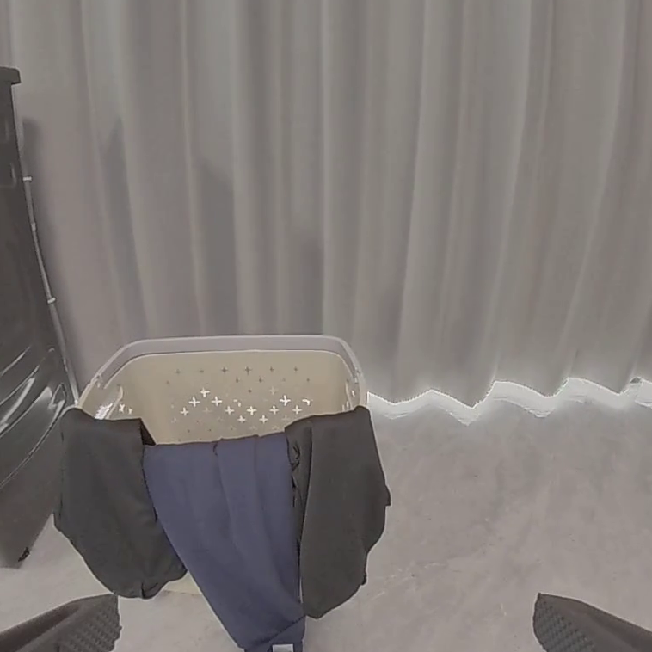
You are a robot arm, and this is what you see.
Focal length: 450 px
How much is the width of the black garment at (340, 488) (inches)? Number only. 4.4
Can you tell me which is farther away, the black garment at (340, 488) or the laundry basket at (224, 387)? laundry basket
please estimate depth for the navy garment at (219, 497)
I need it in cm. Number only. 51.5
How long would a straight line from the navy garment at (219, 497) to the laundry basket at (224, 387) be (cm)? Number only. 28.2
